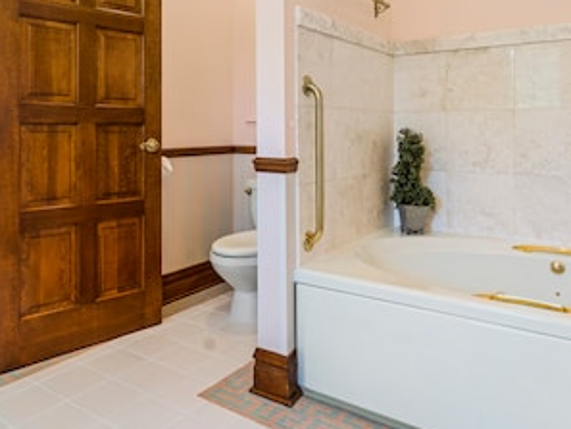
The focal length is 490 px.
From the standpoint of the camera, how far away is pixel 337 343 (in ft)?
6.06

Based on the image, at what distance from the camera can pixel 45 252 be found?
2.07m

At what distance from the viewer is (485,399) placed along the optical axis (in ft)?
5.25

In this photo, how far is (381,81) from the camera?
97.7 inches

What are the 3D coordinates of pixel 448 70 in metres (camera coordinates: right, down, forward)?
(0.81, -0.74, 2.47)

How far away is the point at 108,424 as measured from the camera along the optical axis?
1712 millimetres

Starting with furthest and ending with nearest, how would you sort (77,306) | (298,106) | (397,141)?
(397,141)
(77,306)
(298,106)

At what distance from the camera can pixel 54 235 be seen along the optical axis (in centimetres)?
209

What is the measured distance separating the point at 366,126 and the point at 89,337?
1.61m

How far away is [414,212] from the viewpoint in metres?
2.45

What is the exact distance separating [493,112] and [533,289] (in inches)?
31.9

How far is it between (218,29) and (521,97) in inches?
69.8

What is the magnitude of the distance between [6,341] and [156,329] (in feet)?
2.31

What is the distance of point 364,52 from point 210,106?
3.62ft

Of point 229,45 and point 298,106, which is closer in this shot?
point 298,106

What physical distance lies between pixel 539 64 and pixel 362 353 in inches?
60.0

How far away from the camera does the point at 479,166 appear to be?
8.11 ft

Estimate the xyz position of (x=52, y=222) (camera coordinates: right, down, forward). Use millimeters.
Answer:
(-1010, 23, 2065)

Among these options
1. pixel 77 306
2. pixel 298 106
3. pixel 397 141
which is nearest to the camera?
pixel 298 106

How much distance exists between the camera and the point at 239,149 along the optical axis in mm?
3248

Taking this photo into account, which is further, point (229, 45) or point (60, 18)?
point (229, 45)

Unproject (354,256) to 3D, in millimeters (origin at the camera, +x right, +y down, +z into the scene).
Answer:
(273, 154, 2116)

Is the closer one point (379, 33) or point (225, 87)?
point (379, 33)
